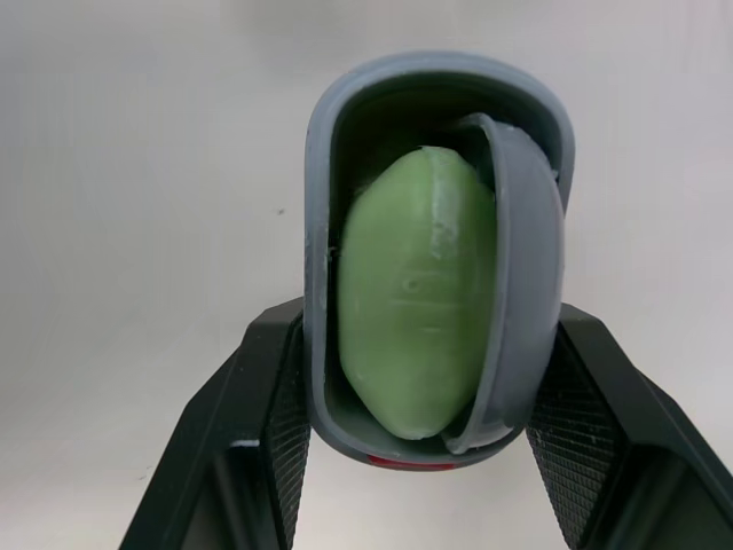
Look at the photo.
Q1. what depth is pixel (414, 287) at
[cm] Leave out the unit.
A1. 6.2

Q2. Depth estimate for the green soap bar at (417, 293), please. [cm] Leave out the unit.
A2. 6.2

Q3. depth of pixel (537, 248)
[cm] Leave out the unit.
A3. 6.0

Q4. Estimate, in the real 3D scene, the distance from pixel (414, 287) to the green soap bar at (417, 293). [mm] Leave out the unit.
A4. 1

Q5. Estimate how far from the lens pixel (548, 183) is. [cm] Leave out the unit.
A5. 6.0

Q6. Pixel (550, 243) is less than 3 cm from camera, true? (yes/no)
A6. no

